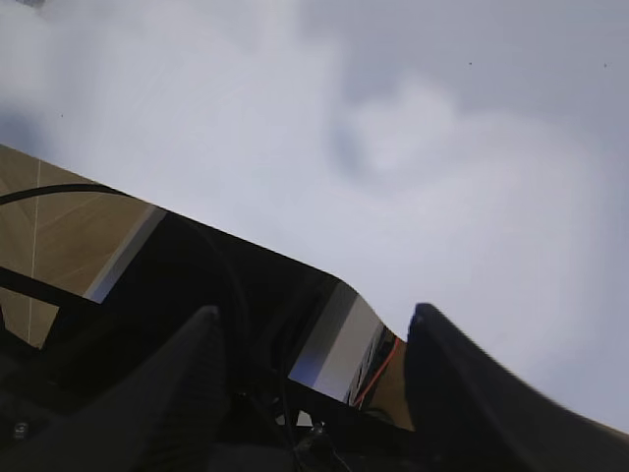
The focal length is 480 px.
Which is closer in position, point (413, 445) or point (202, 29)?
point (202, 29)

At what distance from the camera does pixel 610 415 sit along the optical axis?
0.26 meters

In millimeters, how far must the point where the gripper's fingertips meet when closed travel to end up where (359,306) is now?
568

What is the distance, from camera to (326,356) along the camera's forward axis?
61.8cm

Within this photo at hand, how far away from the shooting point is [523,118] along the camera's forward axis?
0.745 ft

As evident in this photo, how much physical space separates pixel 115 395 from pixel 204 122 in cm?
21.0

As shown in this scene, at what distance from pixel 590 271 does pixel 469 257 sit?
0.188ft

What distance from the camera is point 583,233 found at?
0.777 feet

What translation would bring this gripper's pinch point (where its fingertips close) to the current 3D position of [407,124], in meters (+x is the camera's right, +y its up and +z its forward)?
(0.047, 0.072, 0.121)

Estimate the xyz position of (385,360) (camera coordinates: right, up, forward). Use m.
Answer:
(0.131, -0.270, 0.917)

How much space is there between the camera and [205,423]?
4.00 inches

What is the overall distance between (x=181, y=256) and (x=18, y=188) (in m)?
1.11

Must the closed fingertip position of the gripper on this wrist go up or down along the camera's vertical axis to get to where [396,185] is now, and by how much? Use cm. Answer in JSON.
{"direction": "up", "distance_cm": 4.3}

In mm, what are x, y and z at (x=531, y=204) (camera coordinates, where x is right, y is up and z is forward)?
(106, 7, 239)

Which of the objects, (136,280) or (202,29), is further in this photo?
(136,280)

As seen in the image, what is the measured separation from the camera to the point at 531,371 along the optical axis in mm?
267

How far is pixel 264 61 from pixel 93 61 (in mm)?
103

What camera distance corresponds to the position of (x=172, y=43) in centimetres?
26.0

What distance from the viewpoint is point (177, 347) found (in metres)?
0.10

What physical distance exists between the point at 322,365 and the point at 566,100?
469 mm

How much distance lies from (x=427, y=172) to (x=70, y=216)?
131.9 cm

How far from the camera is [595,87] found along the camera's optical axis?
0.21 m

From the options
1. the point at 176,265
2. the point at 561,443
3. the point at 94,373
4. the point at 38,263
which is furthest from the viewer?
the point at 38,263

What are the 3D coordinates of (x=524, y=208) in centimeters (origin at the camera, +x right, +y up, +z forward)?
(10.3, 0.5, 24.0)

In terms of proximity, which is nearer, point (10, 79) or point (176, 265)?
point (10, 79)

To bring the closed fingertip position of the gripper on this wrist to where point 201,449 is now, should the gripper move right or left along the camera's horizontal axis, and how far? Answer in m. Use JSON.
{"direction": "left", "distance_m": 0.022}

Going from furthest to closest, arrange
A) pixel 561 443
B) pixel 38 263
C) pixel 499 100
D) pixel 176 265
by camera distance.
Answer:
pixel 38 263, pixel 176 265, pixel 499 100, pixel 561 443
